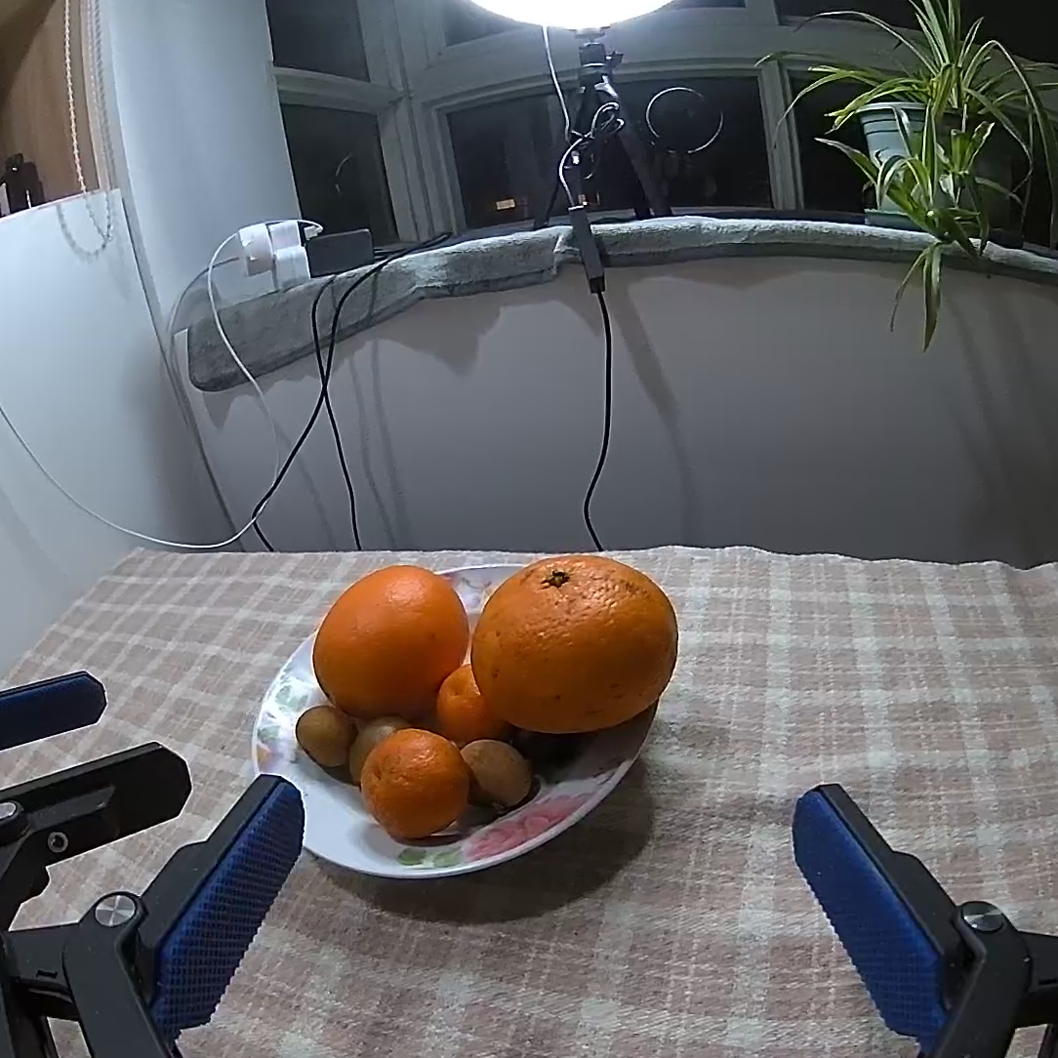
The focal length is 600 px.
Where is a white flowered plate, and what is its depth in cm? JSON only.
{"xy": [341, 834], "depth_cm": 20.5}
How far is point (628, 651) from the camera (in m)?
0.191
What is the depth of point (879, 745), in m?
0.226
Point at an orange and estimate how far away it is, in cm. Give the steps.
Position in the image: (574, 639)
Opposite edges: (472, 644), (676, 644)
Apparent span = 676 − 472 = 204 px
Real span ≈ 6.9 cm
Distance = focal length × real span ÷ apparent span = 600 × 6.9 ÷ 204 = 20.3 cm
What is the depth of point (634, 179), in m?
0.413
